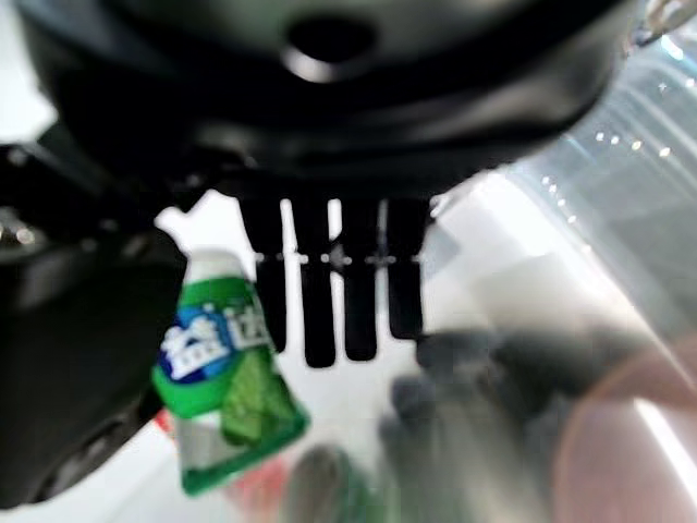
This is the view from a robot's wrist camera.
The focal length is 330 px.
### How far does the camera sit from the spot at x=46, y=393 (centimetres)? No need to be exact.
Looks like 6 cm.

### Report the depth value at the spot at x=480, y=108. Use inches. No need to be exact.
2 in or so.

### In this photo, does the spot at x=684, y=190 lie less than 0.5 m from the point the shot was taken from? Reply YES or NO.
YES

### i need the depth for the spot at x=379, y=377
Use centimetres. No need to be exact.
Maybe 21 cm.

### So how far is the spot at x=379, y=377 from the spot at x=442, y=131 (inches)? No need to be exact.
7 in

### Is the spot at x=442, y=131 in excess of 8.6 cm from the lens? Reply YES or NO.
NO

